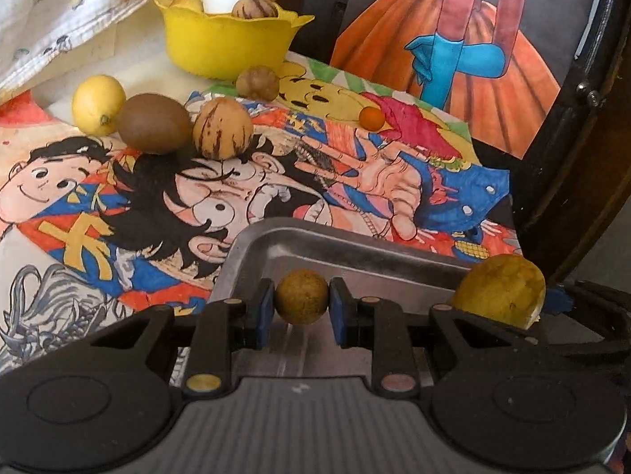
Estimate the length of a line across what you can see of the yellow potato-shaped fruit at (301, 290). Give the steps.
Physical span ≈ 2.4 cm
Edges: (301, 269), (301, 324)
Span in the image = 324 − 269 = 55 px
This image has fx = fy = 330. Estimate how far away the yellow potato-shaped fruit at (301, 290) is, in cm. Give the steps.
Depth = focal length × physical span ÷ span in the image = 330 × 2.4 ÷ 55 = 14.4 cm
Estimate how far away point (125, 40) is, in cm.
35.6
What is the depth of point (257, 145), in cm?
30.6
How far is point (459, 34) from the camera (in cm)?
62.9
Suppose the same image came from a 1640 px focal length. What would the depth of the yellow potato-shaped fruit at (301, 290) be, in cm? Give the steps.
Depth = focal length × physical span ÷ span in the image = 1640 × 2.4 ÷ 55 = 71.6 cm
